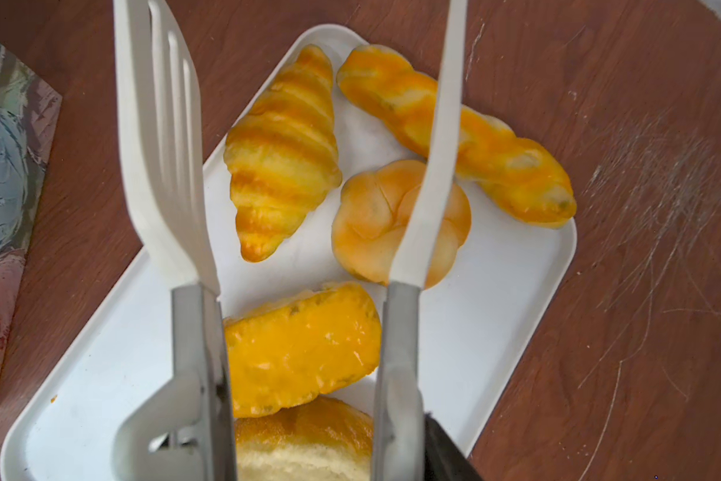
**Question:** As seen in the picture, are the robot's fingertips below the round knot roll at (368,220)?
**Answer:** yes

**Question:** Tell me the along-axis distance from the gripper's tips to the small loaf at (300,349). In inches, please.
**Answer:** 4.8 inches

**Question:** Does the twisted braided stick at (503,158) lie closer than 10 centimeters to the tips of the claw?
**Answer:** no

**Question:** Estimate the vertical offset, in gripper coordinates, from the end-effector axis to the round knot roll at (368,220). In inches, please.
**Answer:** 1.4 inches down

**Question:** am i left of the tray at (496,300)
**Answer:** yes

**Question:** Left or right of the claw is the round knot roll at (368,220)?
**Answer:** right

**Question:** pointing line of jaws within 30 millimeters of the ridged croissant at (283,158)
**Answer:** yes

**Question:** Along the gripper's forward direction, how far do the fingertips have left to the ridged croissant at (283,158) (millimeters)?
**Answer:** 180 millimeters

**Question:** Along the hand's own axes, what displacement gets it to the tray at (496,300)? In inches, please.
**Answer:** 5.8 inches right / 4.2 inches down / 7.5 inches forward

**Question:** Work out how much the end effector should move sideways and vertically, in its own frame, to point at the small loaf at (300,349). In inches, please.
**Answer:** 0.3 inches left / 3.5 inches down

